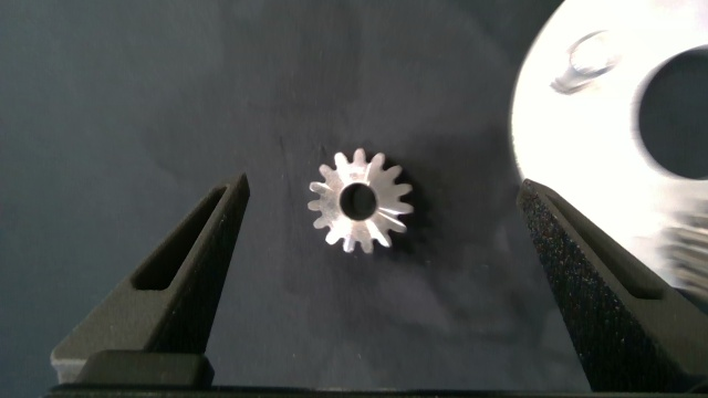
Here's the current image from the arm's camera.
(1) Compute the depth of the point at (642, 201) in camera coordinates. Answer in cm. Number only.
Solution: 14.5
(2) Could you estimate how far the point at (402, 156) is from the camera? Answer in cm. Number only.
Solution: 16.5
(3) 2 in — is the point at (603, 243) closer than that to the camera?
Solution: No
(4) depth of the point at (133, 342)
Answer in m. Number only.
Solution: 0.064
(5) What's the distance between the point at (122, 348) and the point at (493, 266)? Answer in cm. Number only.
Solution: 14.5
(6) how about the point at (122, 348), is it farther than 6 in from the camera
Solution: No
